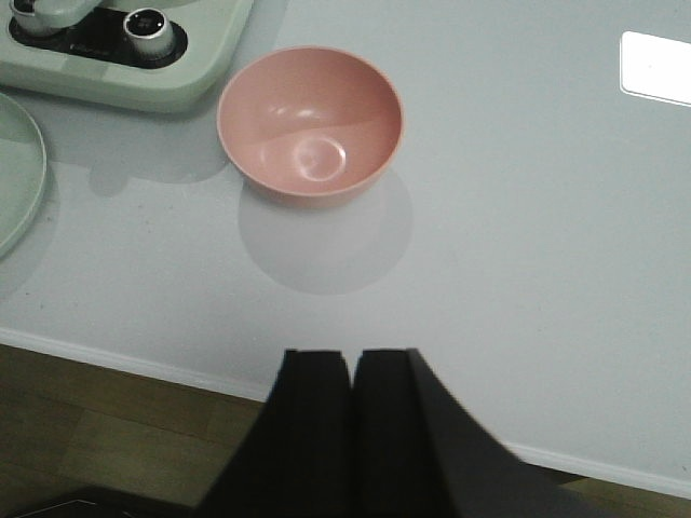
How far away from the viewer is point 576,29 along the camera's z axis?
0.511 meters

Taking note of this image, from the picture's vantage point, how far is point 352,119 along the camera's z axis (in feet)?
1.421

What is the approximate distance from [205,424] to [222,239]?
2.619 ft

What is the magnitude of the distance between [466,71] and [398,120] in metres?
0.129

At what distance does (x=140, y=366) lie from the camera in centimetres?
36.4

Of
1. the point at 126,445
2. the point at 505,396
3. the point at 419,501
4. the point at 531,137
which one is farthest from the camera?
the point at 126,445

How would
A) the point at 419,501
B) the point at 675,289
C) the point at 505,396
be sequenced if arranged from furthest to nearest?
the point at 675,289, the point at 505,396, the point at 419,501

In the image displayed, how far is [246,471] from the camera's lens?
0.074m

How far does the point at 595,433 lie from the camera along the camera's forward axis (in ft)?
1.160

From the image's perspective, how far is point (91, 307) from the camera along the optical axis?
0.379m

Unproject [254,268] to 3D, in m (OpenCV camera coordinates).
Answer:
(-0.066, 0.016, 0.396)

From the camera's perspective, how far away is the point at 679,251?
41.3 centimetres

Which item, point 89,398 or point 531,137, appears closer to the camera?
point 531,137

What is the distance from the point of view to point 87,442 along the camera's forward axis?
106.5 cm

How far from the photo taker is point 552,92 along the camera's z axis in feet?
1.565

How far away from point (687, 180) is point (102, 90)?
46.8 centimetres

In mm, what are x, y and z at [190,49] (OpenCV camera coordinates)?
(-114, -148, 402)

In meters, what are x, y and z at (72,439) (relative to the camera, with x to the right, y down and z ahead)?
(-0.535, 0.384, 1.066)

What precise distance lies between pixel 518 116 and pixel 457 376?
23.7 cm

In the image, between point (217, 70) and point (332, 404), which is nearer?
point (332, 404)

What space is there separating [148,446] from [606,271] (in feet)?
3.154

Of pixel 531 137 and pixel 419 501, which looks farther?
pixel 531 137

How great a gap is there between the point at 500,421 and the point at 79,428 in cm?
99.0
